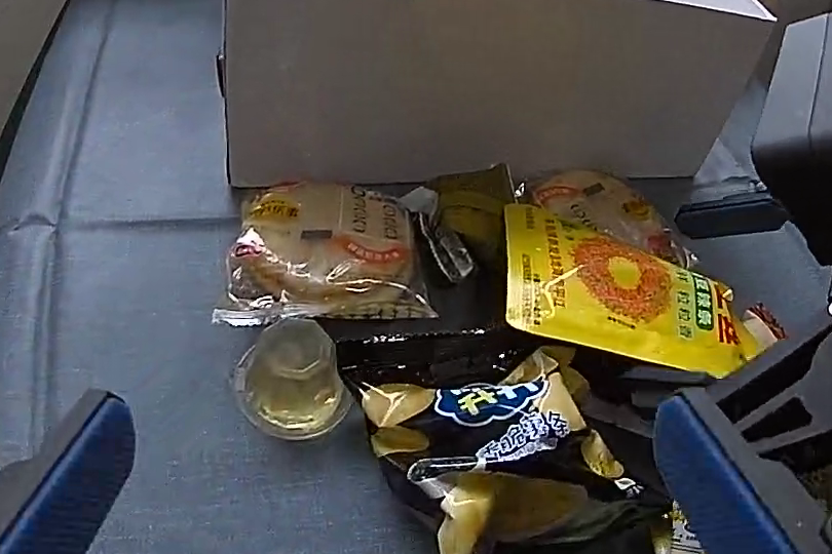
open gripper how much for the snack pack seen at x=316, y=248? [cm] 7.9 centimeters
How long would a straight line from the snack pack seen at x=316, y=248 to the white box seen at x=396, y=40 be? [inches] 3.7 inches
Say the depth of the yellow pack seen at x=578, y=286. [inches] 9.5 inches
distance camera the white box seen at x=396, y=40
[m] 0.264 meters
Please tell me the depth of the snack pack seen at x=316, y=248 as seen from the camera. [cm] 25.7 centimeters
